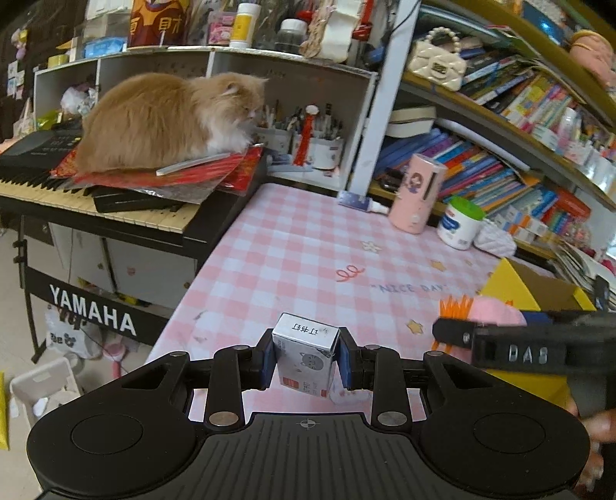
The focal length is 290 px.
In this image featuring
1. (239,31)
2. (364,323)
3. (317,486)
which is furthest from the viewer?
(239,31)

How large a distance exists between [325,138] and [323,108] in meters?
0.11

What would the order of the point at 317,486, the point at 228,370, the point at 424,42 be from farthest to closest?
1. the point at 424,42
2. the point at 228,370
3. the point at 317,486

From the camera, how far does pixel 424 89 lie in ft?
1.78

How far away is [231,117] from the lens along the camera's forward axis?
1.655ft

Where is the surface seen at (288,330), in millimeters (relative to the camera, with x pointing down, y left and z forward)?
(28, 9, 123)

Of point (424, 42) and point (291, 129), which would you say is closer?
point (424, 42)

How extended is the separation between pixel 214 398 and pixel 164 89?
23.00 inches

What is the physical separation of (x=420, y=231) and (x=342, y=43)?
42.8 centimetres

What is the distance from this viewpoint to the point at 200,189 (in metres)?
0.40

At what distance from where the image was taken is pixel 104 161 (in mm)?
396

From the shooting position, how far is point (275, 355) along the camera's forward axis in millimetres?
126

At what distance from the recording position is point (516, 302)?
301 millimetres

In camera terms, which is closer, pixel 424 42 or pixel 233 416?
pixel 233 416

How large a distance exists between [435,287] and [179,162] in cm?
50.5

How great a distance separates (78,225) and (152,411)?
0.53 meters

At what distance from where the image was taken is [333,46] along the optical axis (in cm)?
42.4

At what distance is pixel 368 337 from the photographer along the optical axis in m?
0.34

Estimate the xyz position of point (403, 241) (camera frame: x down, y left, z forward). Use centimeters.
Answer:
(-4.9, -18.9, 56.3)

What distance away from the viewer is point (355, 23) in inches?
15.64

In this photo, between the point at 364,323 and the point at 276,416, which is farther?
the point at 364,323

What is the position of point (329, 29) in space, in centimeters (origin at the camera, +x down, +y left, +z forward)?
(-44.1, -3.6, 40.2)

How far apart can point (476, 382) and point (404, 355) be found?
0.27 metres
